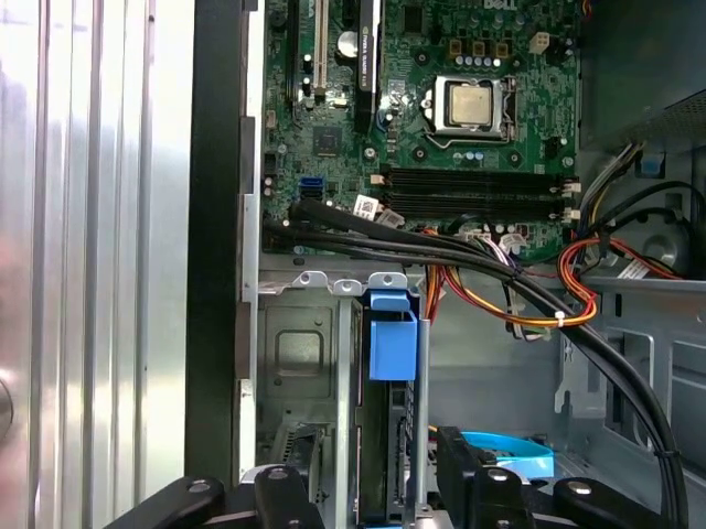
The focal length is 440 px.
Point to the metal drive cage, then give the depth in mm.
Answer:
(299, 353), 345 mm

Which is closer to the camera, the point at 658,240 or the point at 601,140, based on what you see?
the point at 601,140

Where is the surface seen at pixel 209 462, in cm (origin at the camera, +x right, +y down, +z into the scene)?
(-5.7, 7.7, 17.2)

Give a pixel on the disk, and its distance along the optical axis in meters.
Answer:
(392, 343), 0.193 meters

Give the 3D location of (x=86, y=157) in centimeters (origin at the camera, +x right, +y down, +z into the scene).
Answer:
(-21.0, -8.9, 34.0)

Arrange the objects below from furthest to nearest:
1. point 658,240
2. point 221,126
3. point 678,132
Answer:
point 658,240 > point 678,132 > point 221,126

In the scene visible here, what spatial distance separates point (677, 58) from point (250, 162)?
0.258 metres

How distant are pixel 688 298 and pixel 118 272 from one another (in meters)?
0.383

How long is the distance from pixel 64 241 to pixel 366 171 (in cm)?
24.3

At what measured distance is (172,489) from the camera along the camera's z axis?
0.327 feet

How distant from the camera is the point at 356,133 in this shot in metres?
0.332

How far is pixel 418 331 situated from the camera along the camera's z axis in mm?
203

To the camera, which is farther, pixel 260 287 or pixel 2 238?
pixel 2 238

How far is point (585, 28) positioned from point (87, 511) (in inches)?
21.86

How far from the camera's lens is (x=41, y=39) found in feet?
1.103

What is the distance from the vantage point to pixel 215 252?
17.3 cm

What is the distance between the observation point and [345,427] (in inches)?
7.71

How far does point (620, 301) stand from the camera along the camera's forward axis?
290 millimetres

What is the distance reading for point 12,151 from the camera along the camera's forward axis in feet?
1.102
